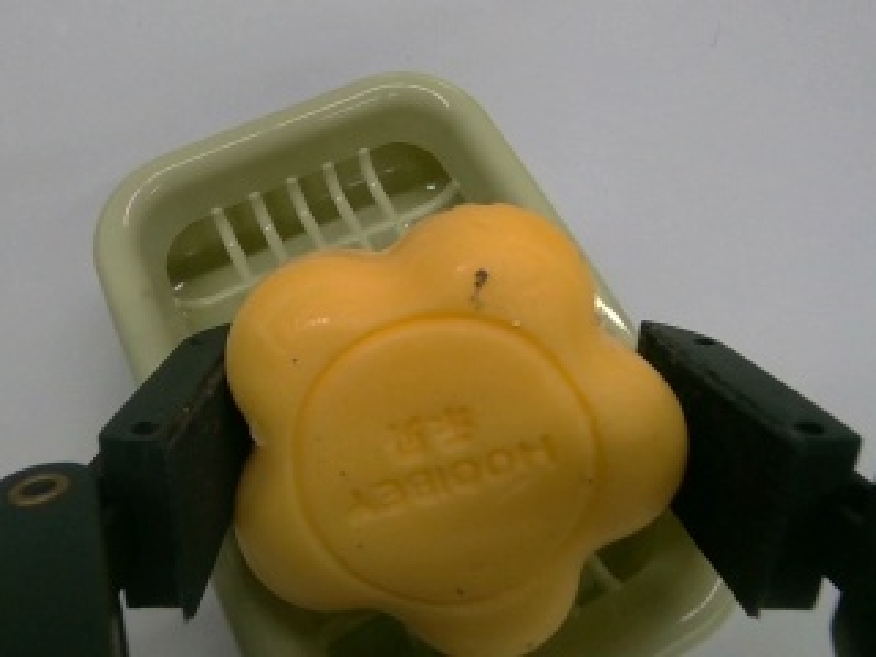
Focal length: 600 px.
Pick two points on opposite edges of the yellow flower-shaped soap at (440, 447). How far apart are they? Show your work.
True size ≈ 5.6 cm
Endpoints: (312, 254), (557, 624)
Size in pixels = √((557 − 312)² + (624 − 254)²) = 444 px
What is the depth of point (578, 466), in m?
0.069
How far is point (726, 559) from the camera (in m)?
0.075
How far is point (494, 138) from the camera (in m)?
0.123
